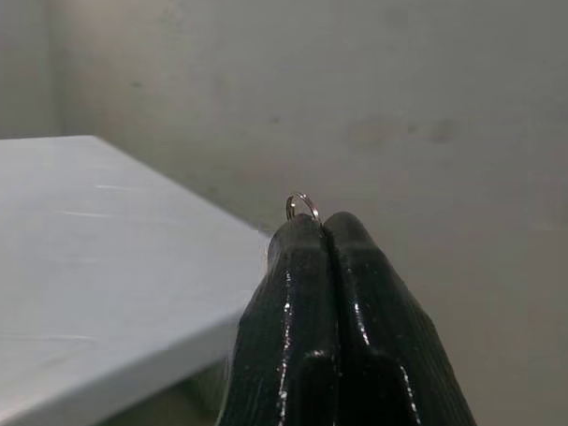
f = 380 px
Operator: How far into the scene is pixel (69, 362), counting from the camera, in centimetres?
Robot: 27.5 centimetres.
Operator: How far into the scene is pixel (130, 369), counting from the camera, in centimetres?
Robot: 28.8 centimetres.
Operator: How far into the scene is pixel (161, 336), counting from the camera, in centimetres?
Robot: 30.2 centimetres.
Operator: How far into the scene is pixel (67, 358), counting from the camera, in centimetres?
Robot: 27.7 centimetres.
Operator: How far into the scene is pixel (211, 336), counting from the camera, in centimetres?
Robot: 33.4 centimetres.
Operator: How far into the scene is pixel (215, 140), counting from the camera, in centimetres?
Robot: 80.3 centimetres.
